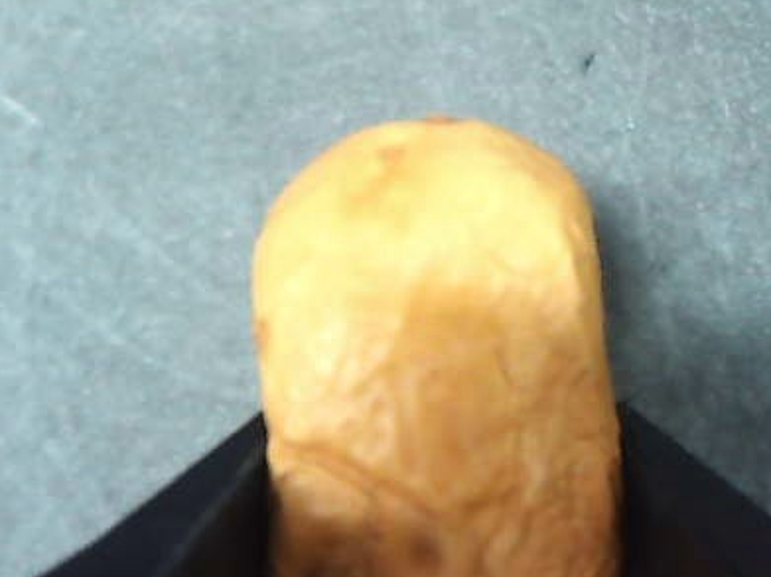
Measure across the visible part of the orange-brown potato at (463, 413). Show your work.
Physical span ≈ 4.0 cm
Edge pixels: (267, 425), (613, 404)
Span in pixels = sqrt((613 - 267)^2 + (425 - 404)^2) = 347 px
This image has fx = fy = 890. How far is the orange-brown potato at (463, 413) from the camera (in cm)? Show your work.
Distance = focal length * physical span / span in pixels = 890 * 4.0 / 347 = 10.3 cm
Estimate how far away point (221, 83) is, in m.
0.156
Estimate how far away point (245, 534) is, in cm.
10.1
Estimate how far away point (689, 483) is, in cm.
9.7
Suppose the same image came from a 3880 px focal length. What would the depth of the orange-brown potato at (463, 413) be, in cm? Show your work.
Distance = focal length * physical span / span in pixels = 3880 * 4.0 / 347 = 44.7 cm
